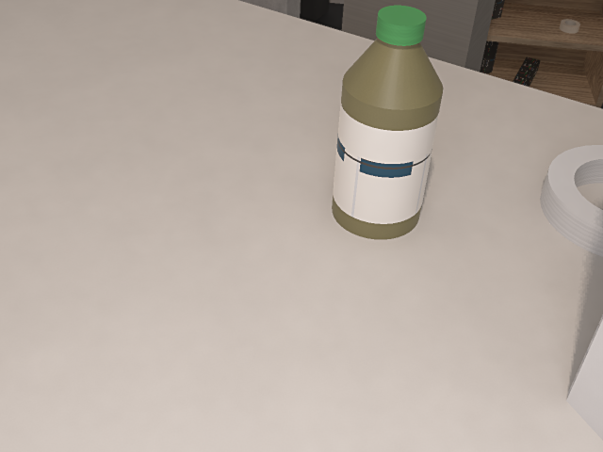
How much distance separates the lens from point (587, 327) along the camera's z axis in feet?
1.564

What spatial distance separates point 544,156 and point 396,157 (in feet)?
0.648

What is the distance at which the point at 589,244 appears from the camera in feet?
1.740

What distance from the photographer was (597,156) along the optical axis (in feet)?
1.915

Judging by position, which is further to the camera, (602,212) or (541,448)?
(602,212)

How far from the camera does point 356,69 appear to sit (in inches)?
18.80

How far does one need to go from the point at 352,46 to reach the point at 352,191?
0.972 feet

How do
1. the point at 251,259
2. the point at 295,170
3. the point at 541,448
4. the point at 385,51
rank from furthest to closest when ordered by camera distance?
the point at 295,170 > the point at 251,259 > the point at 385,51 > the point at 541,448

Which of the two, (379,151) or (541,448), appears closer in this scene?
(541,448)

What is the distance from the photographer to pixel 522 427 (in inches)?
16.39

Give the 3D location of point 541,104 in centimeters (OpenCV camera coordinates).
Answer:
(22.3, -11.3, 68.9)

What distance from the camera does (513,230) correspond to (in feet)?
1.798

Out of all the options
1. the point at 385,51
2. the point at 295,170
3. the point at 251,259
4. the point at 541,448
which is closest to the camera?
the point at 541,448

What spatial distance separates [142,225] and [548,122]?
1.225ft

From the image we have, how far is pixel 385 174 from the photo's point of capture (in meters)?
0.496

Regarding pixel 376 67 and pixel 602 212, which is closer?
pixel 376 67

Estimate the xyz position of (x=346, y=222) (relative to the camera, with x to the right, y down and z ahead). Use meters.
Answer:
(0.032, -0.002, 0.536)

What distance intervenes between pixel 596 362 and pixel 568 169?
21.2 cm

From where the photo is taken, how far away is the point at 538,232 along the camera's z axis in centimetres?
54.8

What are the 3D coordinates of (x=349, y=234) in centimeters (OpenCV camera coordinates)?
(3.5, 0.6, 53.6)

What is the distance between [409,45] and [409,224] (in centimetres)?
13.5

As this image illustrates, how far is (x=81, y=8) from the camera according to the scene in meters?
0.805

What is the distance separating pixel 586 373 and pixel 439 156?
10.00 inches
